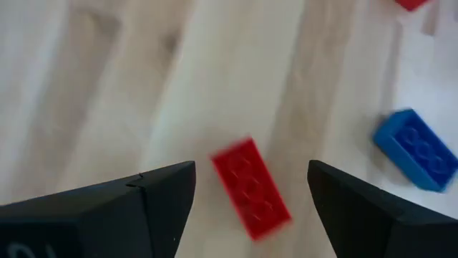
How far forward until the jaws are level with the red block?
Approx. 3.7cm.

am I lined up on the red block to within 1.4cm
no

